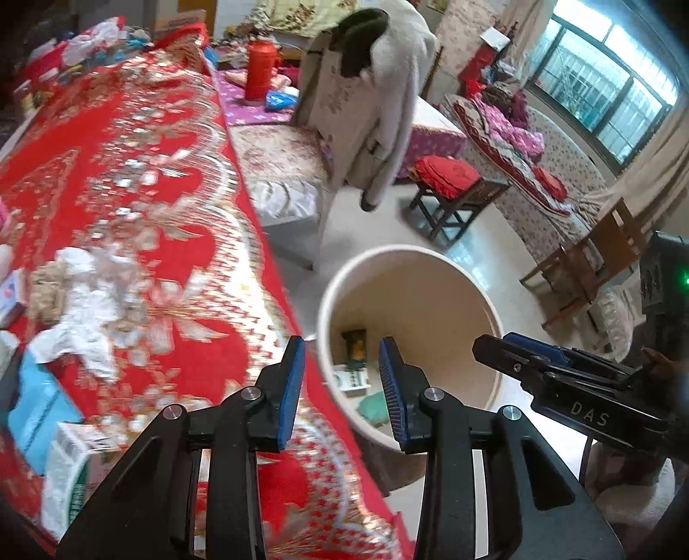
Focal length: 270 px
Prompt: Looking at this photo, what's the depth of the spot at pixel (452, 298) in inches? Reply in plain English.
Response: Somewhere near 15.1 in.

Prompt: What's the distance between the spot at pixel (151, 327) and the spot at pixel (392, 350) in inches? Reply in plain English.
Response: Around 7.4 in, point to point.

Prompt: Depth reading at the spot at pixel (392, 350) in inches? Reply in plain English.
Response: The camera is 4.3 in from the spot at pixel (392, 350).

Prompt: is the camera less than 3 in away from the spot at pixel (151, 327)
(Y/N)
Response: N

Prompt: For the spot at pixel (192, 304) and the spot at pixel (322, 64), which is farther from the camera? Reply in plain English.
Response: The spot at pixel (322, 64) is farther.

